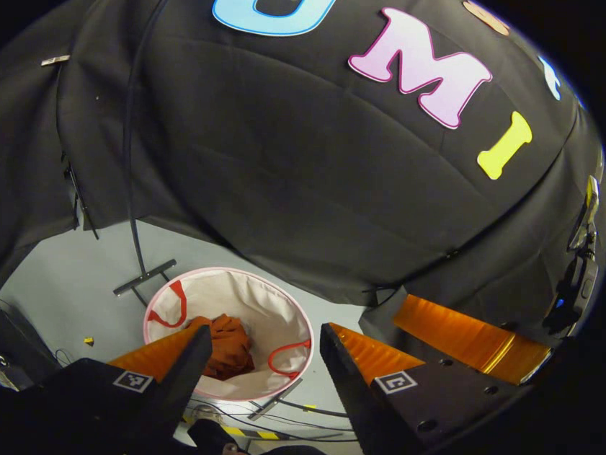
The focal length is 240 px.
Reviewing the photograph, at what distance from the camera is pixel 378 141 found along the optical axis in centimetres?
57.0

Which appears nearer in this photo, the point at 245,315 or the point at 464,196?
the point at 464,196

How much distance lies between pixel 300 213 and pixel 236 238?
0.394 m

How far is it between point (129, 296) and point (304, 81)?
1129mm

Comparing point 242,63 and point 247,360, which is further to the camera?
point 247,360

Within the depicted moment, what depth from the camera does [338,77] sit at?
1.443 feet

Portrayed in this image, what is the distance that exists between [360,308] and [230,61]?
1.446 meters

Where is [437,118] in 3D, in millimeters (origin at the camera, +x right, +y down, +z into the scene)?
(370, -315, 471)

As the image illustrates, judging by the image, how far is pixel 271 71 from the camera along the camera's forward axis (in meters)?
0.443

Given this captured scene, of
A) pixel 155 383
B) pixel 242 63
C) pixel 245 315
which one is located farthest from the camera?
pixel 245 315

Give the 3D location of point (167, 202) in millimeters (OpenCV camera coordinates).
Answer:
(-642, -137, 957)

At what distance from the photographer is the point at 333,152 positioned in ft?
2.048

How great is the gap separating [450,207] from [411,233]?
0.197m

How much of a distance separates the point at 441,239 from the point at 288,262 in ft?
2.377

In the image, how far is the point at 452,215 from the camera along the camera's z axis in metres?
0.717

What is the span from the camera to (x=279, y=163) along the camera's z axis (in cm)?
68.3

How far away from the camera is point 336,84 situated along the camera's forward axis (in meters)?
0.457

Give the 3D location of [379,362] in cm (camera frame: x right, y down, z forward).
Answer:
(4.3, 7.9, 9.6)

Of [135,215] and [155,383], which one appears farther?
[135,215]

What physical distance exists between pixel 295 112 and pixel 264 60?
0.179 metres

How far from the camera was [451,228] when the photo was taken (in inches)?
30.11

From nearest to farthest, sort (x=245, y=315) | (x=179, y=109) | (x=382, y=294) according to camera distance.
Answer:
(x=179, y=109), (x=245, y=315), (x=382, y=294)

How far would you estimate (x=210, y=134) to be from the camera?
2.026 ft
